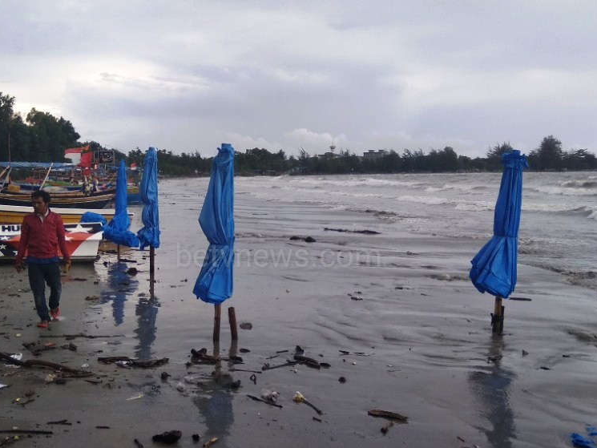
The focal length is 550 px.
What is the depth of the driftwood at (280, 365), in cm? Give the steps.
Opposite edges: (261, 368), (298, 362)
Real span ≈ 40.0 cm
Span in pixels = sqrt((298 - 261)^2 + (368 - 362)^2) = 37 px
Distance from the camera = focal length * real span / span in pixels = 550 * 40.0 / 37 = 594.6 cm
